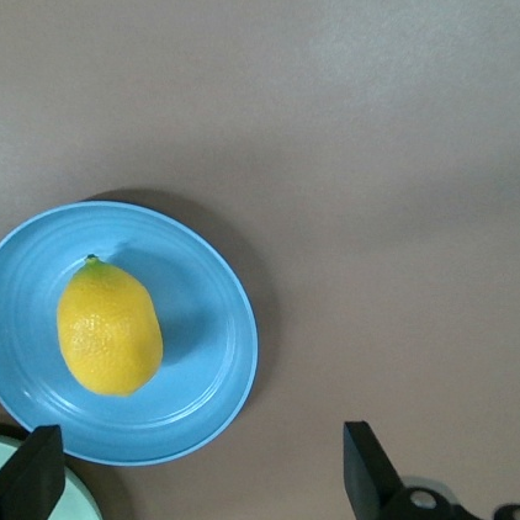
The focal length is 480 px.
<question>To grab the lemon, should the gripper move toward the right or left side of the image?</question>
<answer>Left</answer>
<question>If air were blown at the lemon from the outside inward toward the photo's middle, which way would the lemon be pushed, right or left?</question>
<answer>Right</answer>
